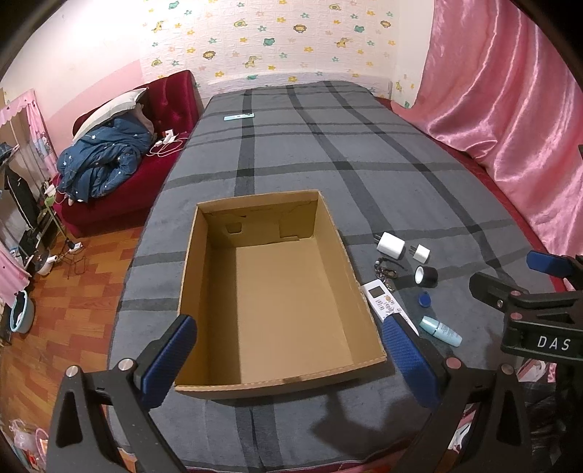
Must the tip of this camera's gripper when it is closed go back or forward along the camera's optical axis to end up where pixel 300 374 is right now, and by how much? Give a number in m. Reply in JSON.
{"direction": "forward", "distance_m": 0.157}

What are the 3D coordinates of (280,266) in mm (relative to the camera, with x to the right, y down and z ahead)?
(-12, 27, 412)

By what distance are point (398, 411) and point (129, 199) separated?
1553 millimetres

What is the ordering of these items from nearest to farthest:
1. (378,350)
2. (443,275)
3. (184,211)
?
(378,350)
(443,275)
(184,211)

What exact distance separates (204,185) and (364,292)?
51.2cm

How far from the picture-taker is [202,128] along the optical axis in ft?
3.078

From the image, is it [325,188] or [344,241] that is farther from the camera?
[325,188]

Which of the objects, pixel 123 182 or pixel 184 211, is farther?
pixel 123 182

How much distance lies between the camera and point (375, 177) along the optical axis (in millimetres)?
607

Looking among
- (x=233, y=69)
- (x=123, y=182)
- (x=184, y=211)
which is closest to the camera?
(x=184, y=211)

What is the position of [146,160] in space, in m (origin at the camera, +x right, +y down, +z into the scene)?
(-0.939, -0.608, 1.187)

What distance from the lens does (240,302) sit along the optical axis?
36.3 centimetres

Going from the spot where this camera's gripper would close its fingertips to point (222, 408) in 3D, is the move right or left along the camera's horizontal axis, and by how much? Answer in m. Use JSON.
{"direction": "left", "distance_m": 0.090}

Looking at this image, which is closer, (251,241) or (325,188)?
(251,241)

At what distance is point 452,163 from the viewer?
0.660 meters

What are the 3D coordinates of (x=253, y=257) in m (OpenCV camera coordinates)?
(-0.065, 0.010, 0.427)

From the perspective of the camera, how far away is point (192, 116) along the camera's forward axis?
4.492ft

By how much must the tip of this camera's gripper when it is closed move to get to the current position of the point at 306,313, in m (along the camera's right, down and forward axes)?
(0.031, 0.064, 0.220)

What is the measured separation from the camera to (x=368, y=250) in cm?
43.4

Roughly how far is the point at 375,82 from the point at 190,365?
2.131 m

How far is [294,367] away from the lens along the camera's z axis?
0.294 m

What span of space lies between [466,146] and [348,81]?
1108 mm

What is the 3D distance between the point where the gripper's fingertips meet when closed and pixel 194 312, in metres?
0.188

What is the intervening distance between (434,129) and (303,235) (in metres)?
1.080

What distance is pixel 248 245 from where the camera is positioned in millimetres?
443

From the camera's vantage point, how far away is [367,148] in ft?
2.421

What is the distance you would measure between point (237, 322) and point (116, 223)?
1540mm
